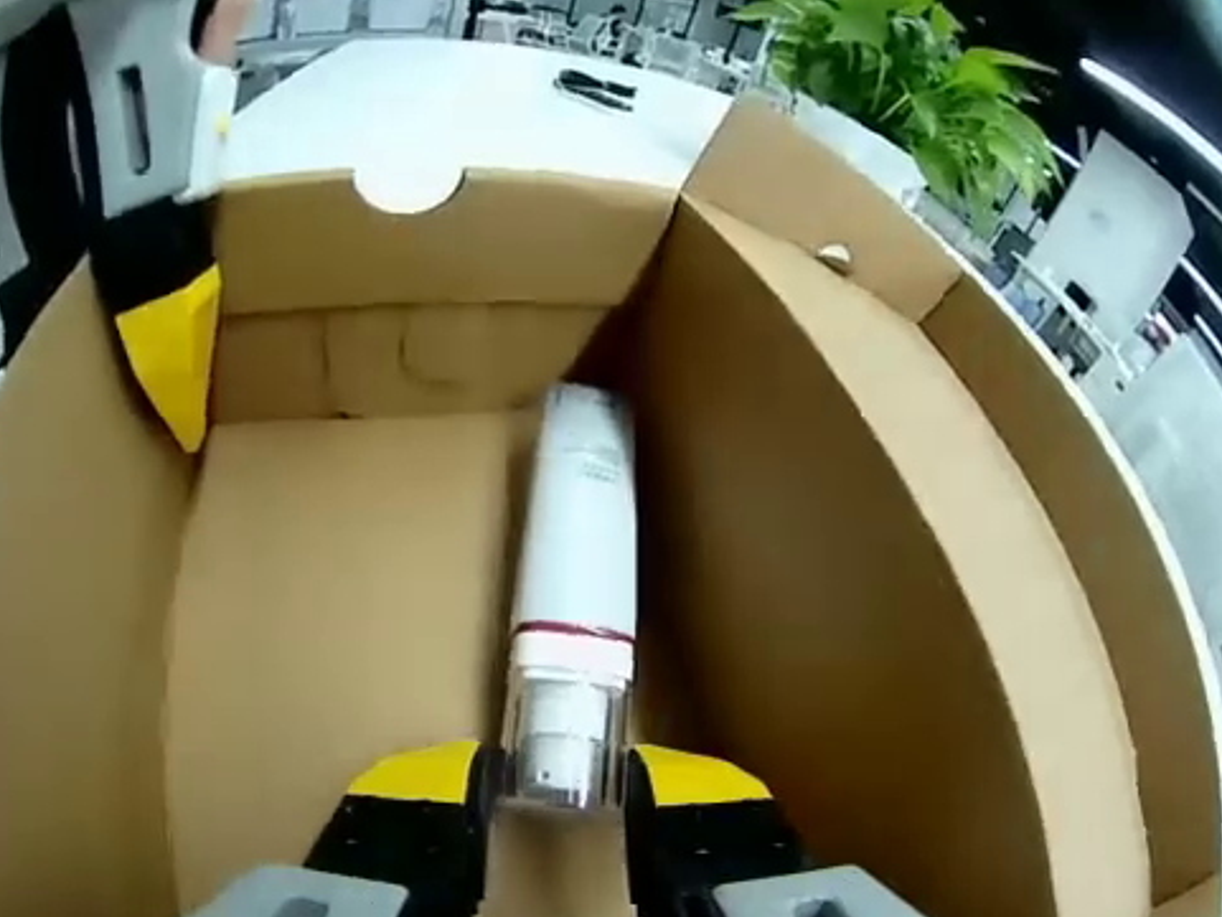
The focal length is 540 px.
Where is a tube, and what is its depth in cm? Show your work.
Position in the image: (575, 552)
Opposite edges: (518, 594), (637, 603)
Size in pixels = √((637 − 518)² + (603 − 594)²) = 119 px
Physical size ≈ 2.9 cm
Depth = focal length × physical size ÷ size in pixels = 540 × 2.9 ÷ 119 = 13.2 cm
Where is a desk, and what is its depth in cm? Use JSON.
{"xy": [445, 107], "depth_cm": 45.4}
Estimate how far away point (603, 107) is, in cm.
57.9
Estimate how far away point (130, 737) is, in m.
0.089
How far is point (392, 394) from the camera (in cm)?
17.1
